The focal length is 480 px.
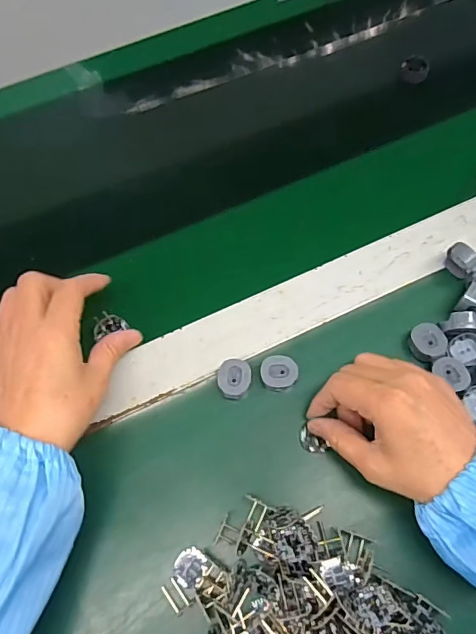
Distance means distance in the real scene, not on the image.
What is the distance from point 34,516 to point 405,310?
1.021 feet

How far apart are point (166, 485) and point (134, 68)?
563 millimetres

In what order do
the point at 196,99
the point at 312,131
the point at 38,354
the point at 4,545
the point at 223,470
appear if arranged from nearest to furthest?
the point at 4,545
the point at 38,354
the point at 223,470
the point at 196,99
the point at 312,131

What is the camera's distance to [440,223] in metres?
0.432

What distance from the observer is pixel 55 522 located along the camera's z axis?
0.280 meters

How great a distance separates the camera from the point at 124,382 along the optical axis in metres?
0.380

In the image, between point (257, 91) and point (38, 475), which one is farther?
point (257, 91)

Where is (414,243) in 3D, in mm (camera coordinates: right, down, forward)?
(156, -65, 424)

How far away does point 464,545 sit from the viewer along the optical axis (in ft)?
0.906

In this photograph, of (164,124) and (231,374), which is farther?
(164,124)

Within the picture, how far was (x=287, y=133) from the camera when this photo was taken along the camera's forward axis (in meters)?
0.905

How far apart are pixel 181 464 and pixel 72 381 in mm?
104

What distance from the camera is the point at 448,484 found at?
281mm

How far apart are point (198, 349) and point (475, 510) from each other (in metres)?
0.222

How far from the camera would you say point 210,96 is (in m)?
0.822

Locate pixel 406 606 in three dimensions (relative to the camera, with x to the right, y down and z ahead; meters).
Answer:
(0.110, 0.190, 0.314)

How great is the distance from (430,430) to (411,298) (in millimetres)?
148

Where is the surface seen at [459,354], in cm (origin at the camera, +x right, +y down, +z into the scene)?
(17.6, 3.0, 38.0)

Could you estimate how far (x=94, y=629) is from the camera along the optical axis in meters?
0.316

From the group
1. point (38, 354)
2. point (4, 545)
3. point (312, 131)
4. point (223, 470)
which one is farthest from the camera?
point (312, 131)

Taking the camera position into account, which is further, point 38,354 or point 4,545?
point 38,354

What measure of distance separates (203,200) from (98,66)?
1.060 ft

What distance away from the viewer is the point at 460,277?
40.5 cm
